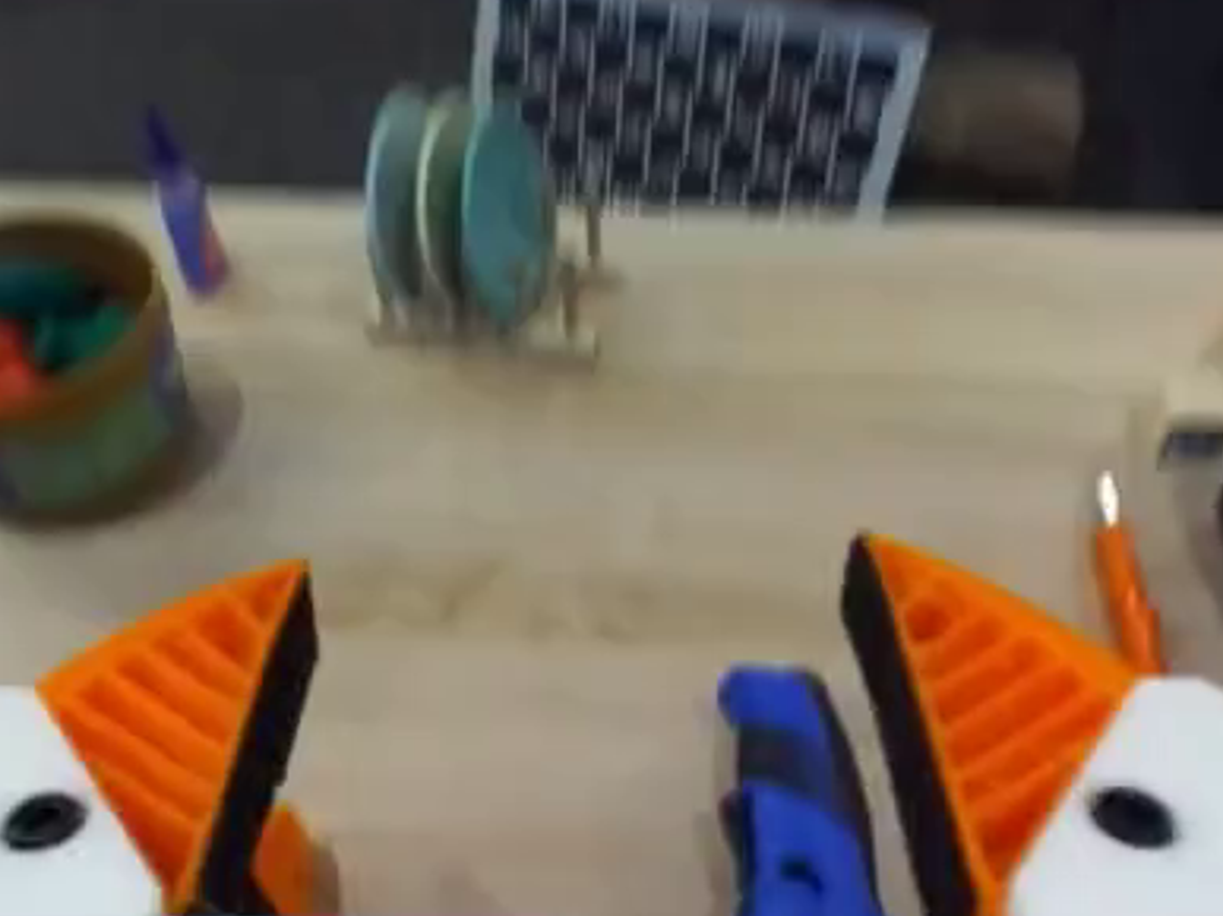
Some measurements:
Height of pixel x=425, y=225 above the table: 7.9 centimetres.
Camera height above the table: 43.8 centimetres.
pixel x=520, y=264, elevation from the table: 5.1 centimetres.
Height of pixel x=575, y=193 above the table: 3.1 centimetres.
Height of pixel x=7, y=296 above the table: 7.0 centimetres.
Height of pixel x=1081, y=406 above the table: 0.0 centimetres.
